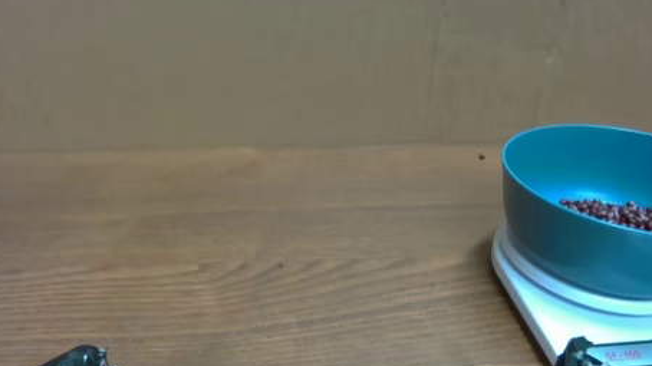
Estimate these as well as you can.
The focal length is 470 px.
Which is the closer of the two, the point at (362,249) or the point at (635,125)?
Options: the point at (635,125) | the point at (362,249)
the point at (362,249)
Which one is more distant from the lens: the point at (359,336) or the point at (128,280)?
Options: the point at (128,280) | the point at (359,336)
the point at (128,280)
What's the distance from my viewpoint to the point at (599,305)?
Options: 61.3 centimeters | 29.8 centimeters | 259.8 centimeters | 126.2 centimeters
29.8 centimeters
